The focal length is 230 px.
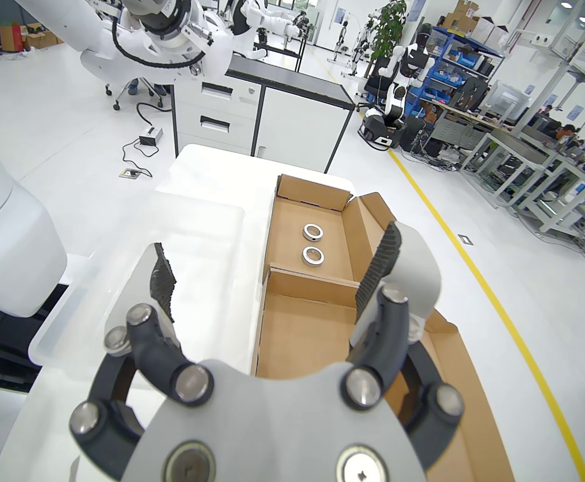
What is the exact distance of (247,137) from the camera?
0.994 meters

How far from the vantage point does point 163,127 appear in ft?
7.511

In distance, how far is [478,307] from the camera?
1662mm

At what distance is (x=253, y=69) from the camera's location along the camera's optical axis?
91.8 centimetres

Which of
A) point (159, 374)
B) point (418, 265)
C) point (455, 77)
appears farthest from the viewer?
point (455, 77)

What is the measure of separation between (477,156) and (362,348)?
17.503 feet

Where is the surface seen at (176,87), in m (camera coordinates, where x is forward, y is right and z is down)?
(0.863, -0.479, -0.629)

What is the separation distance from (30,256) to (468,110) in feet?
16.691

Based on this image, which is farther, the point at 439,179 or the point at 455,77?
the point at 455,77

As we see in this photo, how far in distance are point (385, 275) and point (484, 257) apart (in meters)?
2.698

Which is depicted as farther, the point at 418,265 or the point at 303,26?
the point at 303,26

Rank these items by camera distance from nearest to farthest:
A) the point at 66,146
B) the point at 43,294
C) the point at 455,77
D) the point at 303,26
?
1. the point at 43,294
2. the point at 66,146
3. the point at 303,26
4. the point at 455,77

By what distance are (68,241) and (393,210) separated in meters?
2.563

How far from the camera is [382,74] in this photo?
338.2 centimetres

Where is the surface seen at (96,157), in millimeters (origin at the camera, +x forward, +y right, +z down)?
(1726, -1636, -688)

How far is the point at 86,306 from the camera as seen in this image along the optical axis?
12.80 inches

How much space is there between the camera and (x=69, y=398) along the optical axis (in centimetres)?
25.2

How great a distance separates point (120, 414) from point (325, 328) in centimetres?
38.9

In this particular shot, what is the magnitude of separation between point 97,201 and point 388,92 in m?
3.947

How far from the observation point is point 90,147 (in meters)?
1.799

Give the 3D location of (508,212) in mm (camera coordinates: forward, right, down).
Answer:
(3045, 2949, -380)

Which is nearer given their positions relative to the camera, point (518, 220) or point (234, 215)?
point (234, 215)

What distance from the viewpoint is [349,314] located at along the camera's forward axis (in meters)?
0.453
